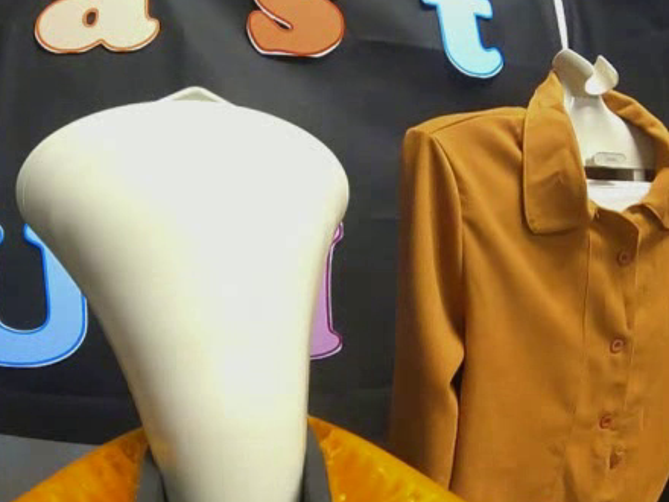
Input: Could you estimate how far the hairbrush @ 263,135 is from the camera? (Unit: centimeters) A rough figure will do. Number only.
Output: Not in frame.
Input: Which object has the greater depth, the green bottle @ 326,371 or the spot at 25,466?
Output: Not in this picture.
Input: Can you see a brown shirt?
Output: Yep.
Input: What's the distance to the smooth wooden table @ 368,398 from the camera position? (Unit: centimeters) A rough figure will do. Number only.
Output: No smooth wooden table visible.
Input: what depth is the spot at 333,116 at
(Unit: centimeters) A rough figure will do. Number only.
Output: 92
Input: Where in the image can you see a garment steamer?
Output: 202,309
